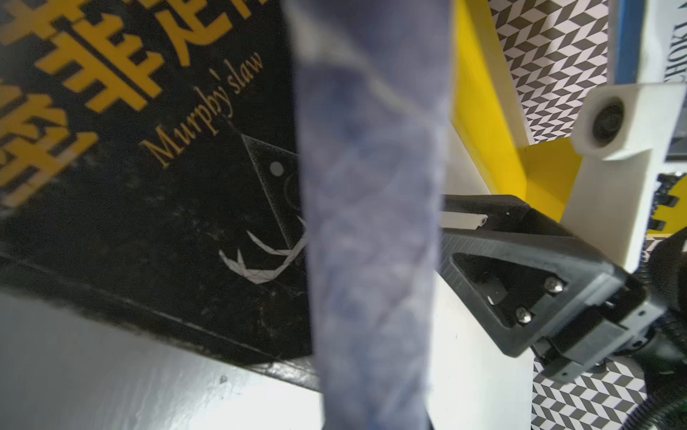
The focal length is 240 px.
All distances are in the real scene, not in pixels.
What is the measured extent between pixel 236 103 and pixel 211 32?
25 mm

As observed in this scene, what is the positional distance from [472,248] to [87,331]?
15.4 centimetres

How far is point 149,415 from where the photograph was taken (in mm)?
88

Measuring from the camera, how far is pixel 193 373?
97mm

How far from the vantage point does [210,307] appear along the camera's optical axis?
0.097m

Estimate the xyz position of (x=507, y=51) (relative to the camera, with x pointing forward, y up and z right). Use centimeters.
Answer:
(44.1, 30.4, 26.9)

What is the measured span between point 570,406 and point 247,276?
939 mm

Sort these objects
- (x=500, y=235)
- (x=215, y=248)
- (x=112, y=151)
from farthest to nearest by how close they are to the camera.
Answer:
(x=500, y=235) > (x=215, y=248) > (x=112, y=151)

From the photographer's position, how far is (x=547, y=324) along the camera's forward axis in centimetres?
12.7

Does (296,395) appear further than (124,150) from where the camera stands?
Yes

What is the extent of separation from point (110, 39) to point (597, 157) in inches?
8.81

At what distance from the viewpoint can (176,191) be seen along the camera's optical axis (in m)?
0.088

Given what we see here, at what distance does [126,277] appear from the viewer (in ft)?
0.260

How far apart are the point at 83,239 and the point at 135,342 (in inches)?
1.45

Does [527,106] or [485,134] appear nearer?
[485,134]

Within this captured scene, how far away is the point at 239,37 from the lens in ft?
0.332

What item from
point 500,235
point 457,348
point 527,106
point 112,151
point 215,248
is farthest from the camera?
point 527,106

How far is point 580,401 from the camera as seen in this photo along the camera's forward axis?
64.4 cm

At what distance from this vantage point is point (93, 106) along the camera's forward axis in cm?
7.4

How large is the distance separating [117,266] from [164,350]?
35 millimetres

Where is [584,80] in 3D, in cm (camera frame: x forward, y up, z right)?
(43.5, 25.2, 40.4)

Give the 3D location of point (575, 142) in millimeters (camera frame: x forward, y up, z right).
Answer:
(149, 50, 133)

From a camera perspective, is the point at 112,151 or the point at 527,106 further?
the point at 527,106
